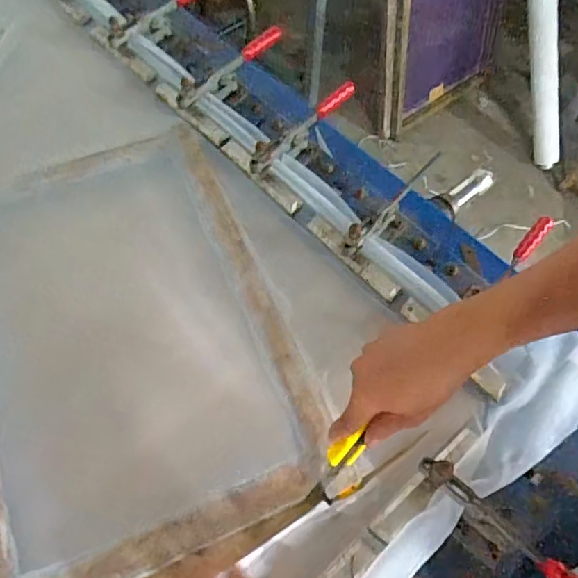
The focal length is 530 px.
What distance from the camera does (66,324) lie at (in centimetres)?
62.8

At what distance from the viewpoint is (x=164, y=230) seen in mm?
679

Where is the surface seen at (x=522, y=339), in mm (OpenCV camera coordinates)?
(176, 38, 395)

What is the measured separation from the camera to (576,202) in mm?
1696

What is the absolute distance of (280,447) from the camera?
55.6cm

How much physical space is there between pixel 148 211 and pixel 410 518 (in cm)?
47.2

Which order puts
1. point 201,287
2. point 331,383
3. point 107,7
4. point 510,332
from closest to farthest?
point 510,332 < point 331,383 < point 201,287 < point 107,7

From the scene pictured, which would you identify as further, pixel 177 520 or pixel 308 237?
pixel 308 237

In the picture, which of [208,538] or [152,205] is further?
[152,205]

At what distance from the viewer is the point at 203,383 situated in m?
0.60

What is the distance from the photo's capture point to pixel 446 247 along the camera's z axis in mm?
700

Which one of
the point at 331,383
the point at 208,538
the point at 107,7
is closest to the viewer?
the point at 208,538

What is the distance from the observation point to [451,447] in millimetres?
544

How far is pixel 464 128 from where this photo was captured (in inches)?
69.86

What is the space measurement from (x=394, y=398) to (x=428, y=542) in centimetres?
17.6

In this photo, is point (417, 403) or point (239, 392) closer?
point (417, 403)

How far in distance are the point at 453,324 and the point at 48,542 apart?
422 millimetres

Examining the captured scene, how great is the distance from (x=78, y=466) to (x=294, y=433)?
223mm

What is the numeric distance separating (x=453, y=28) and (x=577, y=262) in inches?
65.68

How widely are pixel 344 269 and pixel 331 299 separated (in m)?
0.05

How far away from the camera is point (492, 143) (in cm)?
171.9

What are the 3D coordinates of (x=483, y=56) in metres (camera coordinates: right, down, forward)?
(0.691, -0.821, 1.890)

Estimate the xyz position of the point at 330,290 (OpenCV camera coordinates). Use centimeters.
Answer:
(5.0, 0.2, 64.0)
